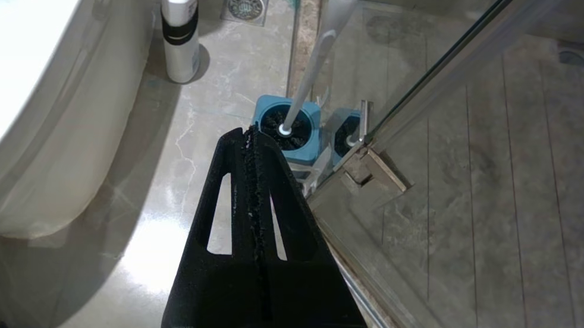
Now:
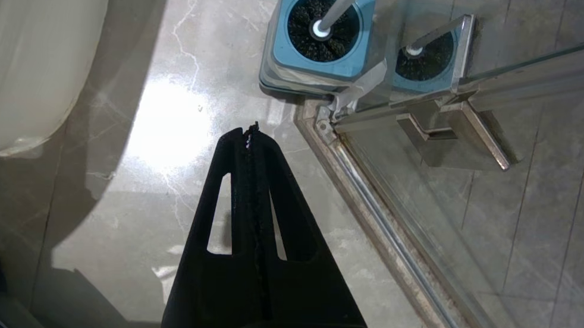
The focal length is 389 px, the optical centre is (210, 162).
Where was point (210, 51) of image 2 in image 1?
[205, 156]
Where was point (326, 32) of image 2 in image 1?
[288, 132]
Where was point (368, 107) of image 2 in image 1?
[323, 179]
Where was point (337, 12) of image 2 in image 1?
[292, 114]
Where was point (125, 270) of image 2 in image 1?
out of view
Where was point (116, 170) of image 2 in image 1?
[124, 251]
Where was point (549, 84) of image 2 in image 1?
[403, 124]
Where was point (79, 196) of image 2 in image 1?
[91, 273]
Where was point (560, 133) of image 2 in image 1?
[422, 156]
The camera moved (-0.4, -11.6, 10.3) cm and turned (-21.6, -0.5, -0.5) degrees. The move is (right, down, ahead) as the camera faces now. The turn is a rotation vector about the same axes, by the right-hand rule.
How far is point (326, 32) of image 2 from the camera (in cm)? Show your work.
In image 1: (288, 132)
Lens distortion: small
Without the rotation = (288, 132) rotated by (21.6, 0.5, 0.5) degrees = (301, -27)
Disparity in y = -27 - 32 = -59 px
Pixels from centre = -27 - 162 = -189 px
Depth = (focal length · move down - pixels from centre · move ahead) / disparity = (389 · (-11.6) - (-189) · 10.3) / (-59) = (-4512.4 - (-1946.7)) / (-59) = -2565.7 / (-59) = 43.5 cm
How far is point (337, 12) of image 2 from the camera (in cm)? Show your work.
In image 1: (292, 114)
Lens distortion: small
Without the rotation = (292, 114) rotated by (21.6, 0.5, 0.5) degrees = (308, -50)
Disparity in y = -50 - 12 = -62 px
Pixels from centre = -50 - 162 = -212 px
Depth = (focal length · move down - pixels from centre · move ahead) / disparity = (389 · (-11.6) - (-212) · 10.3) / (-62) = (-4512.4 - (-2183.6)) / (-62) = -2328.8 / (-62) = 37.6 cm
